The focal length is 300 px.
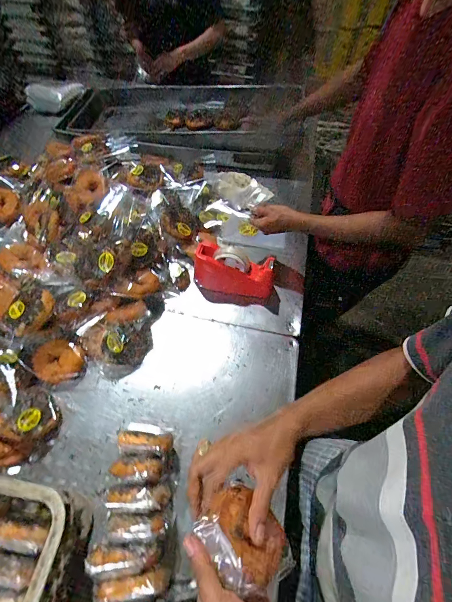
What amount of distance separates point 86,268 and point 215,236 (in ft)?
1.180

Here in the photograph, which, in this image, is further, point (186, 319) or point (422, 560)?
point (186, 319)

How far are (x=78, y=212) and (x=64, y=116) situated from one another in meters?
0.844

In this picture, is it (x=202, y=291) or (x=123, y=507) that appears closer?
(x=123, y=507)

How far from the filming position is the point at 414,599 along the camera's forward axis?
0.221 meters

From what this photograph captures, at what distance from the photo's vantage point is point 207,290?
0.774m

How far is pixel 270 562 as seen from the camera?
320mm

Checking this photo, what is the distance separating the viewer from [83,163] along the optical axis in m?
0.845

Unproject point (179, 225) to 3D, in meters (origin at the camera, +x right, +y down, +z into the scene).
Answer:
(-0.121, -0.198, 0.800)

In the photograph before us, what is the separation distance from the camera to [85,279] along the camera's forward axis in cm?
65.8

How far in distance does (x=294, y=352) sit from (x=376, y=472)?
412mm

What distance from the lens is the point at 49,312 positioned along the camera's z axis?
1.937ft

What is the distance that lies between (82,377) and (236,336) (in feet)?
1.144

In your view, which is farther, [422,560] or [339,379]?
[339,379]

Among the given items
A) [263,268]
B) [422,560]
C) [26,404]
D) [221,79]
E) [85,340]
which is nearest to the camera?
[422,560]

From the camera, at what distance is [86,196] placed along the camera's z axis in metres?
0.782

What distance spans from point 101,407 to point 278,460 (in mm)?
409

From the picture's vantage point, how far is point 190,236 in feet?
2.668

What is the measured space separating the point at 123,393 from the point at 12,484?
236 millimetres

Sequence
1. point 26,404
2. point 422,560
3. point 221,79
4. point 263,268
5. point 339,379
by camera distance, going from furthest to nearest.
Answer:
point 221,79 → point 263,268 → point 26,404 → point 339,379 → point 422,560

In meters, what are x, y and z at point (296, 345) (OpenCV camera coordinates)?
(0.166, 0.104, 0.719)

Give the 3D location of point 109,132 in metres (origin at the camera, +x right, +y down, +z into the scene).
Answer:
(-0.511, -0.738, 1.329)

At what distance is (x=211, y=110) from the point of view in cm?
102.9
